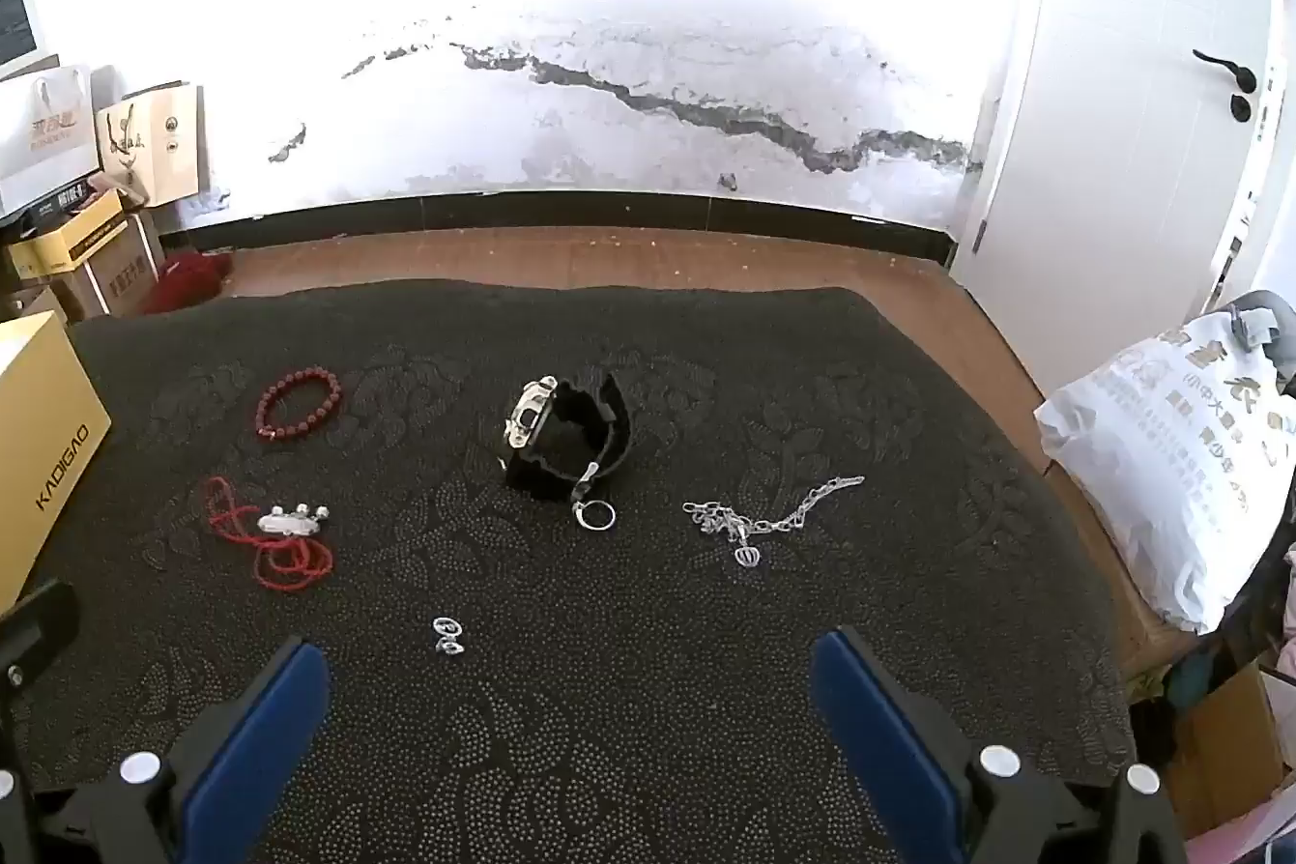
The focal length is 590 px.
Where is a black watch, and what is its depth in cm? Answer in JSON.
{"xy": [550, 401], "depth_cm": 31.5}
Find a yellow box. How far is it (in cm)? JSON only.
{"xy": [94, 226], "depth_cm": 99.4}
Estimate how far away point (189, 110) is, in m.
1.141
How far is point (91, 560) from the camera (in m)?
0.277
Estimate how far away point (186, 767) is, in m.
0.063
